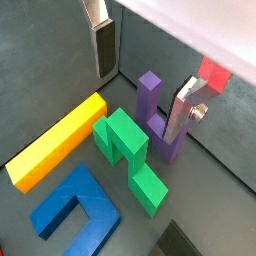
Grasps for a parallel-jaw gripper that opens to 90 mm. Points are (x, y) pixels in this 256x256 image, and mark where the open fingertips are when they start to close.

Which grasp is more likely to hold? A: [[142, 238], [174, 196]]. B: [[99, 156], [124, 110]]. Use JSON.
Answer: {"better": "B", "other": "off_balance"}

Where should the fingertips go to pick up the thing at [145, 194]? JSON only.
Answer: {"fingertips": [[109, 166], [147, 132]]}

